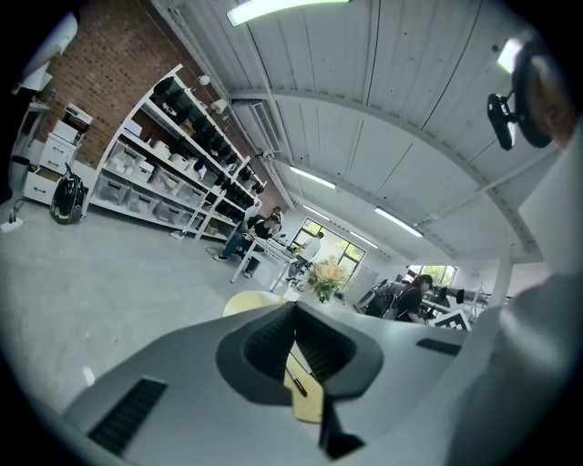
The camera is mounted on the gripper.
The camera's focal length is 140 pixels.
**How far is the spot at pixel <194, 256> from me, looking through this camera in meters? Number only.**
1.86

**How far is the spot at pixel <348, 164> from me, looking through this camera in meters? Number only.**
2.46

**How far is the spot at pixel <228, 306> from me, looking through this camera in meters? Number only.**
0.39

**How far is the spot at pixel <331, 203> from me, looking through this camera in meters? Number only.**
4.60

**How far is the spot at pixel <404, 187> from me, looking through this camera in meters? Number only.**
2.01

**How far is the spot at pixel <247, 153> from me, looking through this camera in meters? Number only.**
3.09

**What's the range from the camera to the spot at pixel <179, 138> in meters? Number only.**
1.31

